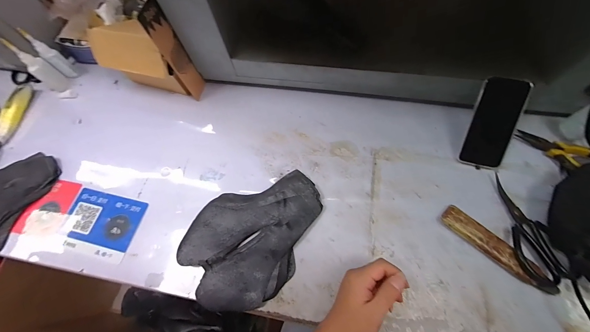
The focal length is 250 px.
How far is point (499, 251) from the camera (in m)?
0.409
